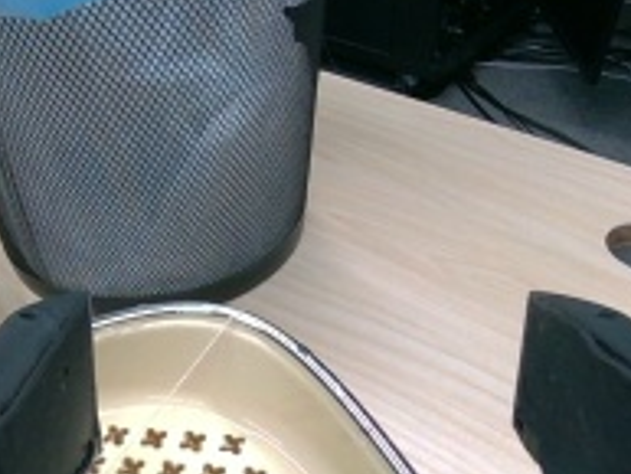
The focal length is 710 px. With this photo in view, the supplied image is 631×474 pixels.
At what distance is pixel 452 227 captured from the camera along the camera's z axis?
0.454 meters

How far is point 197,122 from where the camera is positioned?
32.6 centimetres

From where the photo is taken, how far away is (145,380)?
0.653ft

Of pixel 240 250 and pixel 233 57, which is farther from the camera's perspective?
pixel 240 250

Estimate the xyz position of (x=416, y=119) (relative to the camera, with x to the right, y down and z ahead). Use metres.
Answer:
(0.076, -0.090, 0.566)

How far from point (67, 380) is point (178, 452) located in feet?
0.371

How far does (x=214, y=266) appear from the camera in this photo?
37.6cm

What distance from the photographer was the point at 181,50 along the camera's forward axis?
0.304m

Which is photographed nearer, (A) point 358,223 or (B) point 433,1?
(A) point 358,223

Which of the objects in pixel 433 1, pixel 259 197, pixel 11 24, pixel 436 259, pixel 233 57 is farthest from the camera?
pixel 433 1

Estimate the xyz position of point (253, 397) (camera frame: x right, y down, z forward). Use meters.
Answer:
(-0.017, 0.044, 0.194)

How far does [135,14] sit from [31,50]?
1.81 inches

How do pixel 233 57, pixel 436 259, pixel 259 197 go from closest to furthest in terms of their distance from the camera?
pixel 233 57 → pixel 259 197 → pixel 436 259

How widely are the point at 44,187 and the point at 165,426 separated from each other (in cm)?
17.6

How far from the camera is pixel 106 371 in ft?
0.642

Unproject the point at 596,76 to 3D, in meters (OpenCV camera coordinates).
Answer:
(0.686, -0.391, 1.863)

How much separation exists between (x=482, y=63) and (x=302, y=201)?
6.169 ft

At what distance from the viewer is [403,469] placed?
6.18 inches

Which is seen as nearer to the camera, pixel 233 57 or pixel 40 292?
pixel 233 57

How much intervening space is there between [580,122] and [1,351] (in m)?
1.981

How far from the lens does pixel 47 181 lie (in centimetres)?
32.7

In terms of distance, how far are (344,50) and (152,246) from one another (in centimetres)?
175.5

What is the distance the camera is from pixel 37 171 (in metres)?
0.324
